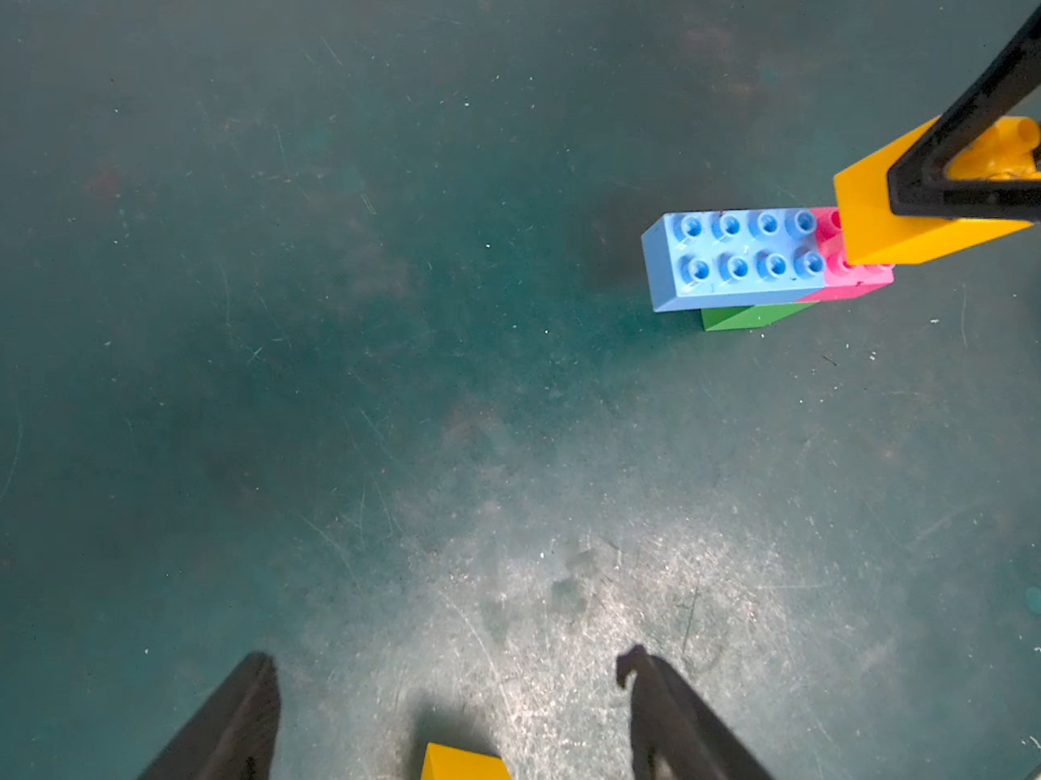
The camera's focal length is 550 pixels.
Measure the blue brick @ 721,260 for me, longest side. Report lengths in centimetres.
6.4cm

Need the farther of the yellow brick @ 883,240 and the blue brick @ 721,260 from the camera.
the blue brick

